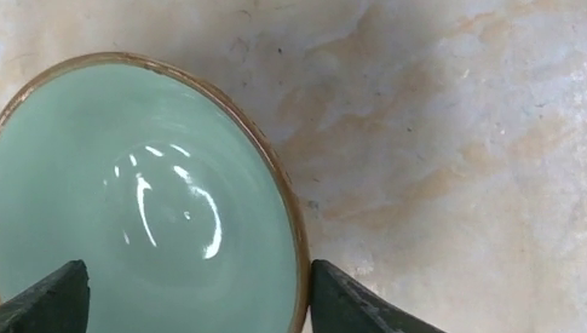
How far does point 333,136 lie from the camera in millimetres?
195

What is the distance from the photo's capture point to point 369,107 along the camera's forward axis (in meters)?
0.190

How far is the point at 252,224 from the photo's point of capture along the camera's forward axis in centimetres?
16.3

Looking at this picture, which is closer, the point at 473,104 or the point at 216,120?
the point at 216,120

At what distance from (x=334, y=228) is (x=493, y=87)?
0.071 meters

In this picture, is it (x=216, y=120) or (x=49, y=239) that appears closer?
(x=216, y=120)

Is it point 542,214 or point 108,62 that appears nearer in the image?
point 108,62

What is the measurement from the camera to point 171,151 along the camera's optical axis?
168 millimetres

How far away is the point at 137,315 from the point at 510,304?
0.127m

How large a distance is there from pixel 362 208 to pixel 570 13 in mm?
86

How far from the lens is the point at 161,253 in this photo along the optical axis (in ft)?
0.584

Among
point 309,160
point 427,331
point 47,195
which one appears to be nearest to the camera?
point 427,331

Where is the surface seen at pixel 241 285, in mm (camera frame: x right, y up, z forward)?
(-17, -38, 165)

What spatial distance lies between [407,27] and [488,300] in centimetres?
9.7

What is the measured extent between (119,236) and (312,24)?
10.2cm

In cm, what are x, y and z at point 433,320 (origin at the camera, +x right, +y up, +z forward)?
(4.9, -5.6, 19.5)

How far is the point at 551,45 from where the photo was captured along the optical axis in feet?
0.568

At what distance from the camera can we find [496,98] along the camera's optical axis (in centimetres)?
17.9

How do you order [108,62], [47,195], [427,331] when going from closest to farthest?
[427,331], [108,62], [47,195]

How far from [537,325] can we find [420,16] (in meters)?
0.110

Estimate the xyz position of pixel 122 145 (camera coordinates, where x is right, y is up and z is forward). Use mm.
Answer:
(-57, 7, 169)

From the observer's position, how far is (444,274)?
0.627ft

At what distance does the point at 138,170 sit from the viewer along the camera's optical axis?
6.80 inches
